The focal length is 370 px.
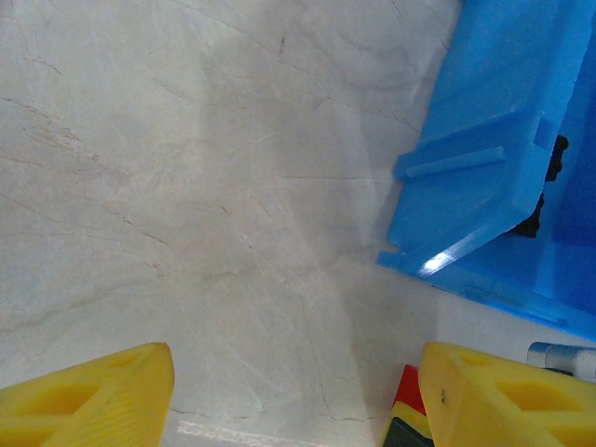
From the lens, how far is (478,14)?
0.23m

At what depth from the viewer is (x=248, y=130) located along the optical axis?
22.2 cm

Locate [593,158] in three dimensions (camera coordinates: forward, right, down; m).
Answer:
(0.272, 0.226, -0.049)

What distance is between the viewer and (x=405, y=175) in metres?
0.24

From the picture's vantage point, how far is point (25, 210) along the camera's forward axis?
0.20 metres

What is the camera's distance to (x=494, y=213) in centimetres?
14.2

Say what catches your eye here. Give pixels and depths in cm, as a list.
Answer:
- held red lego (411, 387): 23.5 cm
- tray (483, 176): 15.9 cm

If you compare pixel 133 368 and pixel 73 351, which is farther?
pixel 73 351

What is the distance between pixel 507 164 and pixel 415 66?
0.13 meters

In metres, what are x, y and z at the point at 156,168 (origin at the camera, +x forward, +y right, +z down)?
(0.211, -0.078, -0.033)

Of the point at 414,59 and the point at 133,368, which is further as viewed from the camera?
the point at 414,59

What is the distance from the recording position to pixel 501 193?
141mm

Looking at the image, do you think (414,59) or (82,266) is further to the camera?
(414,59)

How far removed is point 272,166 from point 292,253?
5.6cm

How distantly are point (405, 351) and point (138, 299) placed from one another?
17.7 centimetres

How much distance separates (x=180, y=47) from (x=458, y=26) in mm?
186

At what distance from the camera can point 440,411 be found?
82mm

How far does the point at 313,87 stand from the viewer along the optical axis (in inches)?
9.10
